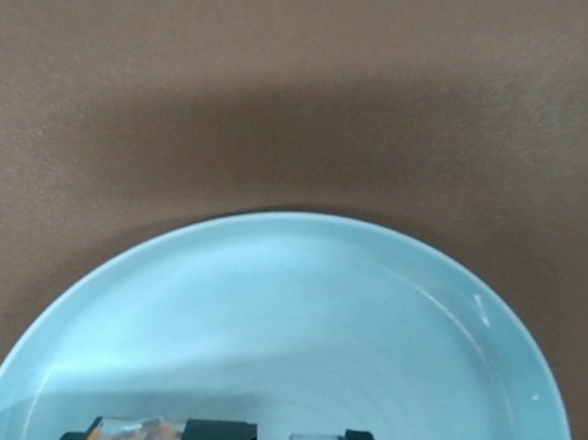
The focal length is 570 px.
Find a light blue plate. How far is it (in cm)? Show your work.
Location: (287, 322)
Edge pixels: (15, 347), (556, 387)
Apparent size = √((556 - 15)² + (387 - 347)²) = 542 px
Physical size ≈ 15.9 cm
Distance = focal length · physical size / apparent size = 570 · 15.9 / 542 = 16.7 cm
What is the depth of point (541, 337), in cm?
18.9
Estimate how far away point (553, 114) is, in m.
0.176
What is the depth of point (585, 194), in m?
0.182
